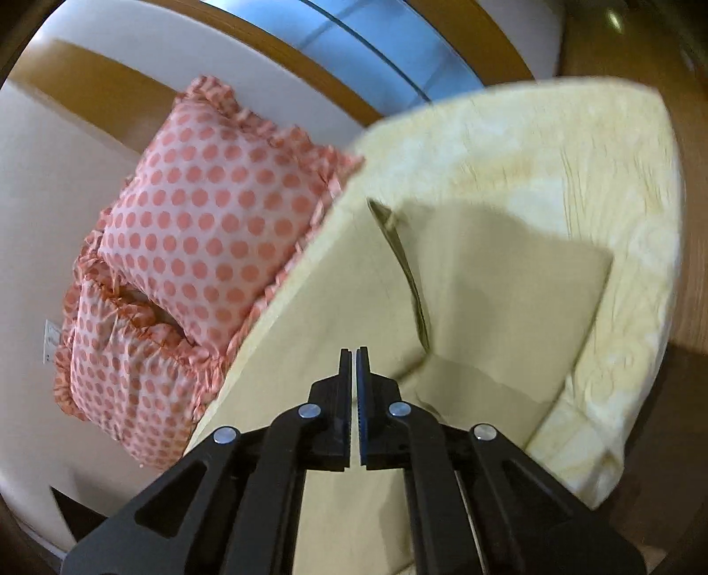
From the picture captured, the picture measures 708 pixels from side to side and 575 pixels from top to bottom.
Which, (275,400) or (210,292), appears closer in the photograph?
(275,400)

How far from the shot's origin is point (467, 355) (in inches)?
4.70

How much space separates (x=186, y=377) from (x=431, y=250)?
524mm

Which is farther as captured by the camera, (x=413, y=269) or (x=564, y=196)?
(x=413, y=269)

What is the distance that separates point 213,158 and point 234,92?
267 millimetres

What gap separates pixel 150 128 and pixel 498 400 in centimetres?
72.4

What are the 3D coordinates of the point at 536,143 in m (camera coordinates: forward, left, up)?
(0.133, -0.124, 0.097)

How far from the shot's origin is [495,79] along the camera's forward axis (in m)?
0.951

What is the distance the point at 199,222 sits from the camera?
1.213ft

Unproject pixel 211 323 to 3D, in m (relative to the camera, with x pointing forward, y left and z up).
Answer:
(0.421, 0.241, -0.061)

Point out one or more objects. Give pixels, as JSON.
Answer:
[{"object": "bed", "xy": [620, 230]}, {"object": "pants", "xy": [310, 332]}]

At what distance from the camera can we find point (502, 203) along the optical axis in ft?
0.464

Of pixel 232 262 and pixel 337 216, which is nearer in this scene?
pixel 337 216

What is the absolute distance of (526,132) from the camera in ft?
0.469

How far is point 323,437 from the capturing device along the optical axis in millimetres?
73

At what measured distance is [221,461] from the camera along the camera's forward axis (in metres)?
0.055

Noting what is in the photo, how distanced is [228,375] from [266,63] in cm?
69.3

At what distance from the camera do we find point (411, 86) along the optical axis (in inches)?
36.68
